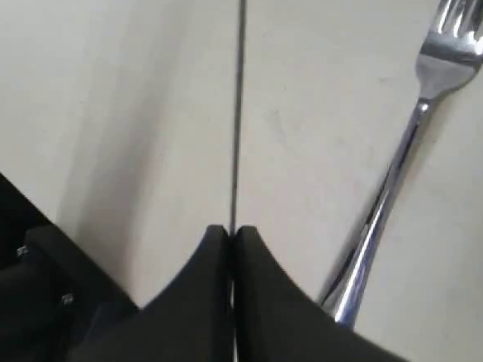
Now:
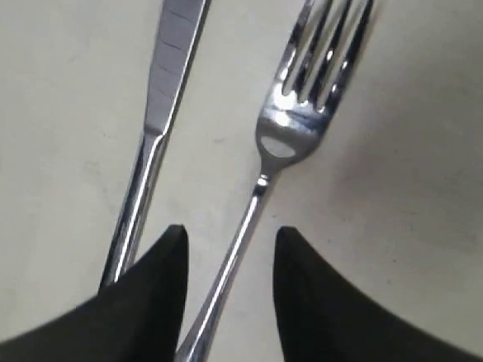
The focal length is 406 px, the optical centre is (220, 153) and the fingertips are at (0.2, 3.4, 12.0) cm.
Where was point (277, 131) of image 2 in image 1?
[436, 64]
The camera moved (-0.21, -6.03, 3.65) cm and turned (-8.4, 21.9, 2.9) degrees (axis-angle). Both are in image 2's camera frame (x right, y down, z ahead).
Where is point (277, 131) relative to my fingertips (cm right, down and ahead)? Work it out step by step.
Match in image 1: (436, 64)
Lens distortion: small
With the camera's turn undone = (436, 64) rotated by (8.4, -21.9, -2.9) degrees = (263, 6)
Shift in y = 6 − 131 = -125 px
Pixels from centre = 6 − 153 = -147 px
Depth = (focal length × move down − pixels from centre × move ahead) / shift = (406 × (-6.03) − (-147) × 3.65) / (-125) = (-2448.18 − (-536.55)) / (-125) = -1911.63 / (-125) = 15.3 cm
Right of the camera = (x − centre x) × depth / focal length = (277 − 220) × 15.3 / 406 = 2.1 cm
Down from the camera = (y − centre y) × depth / focal length = (131 − 153) × 15.3 / 406 = -0.8 cm
From the fingertips = (right, down, depth) − fingertips = (2.1, -0.8, 15.3) − (0.2, 3.4, 12.0) = (1.9, -4.2, 3.3) cm
Between the fingers? no
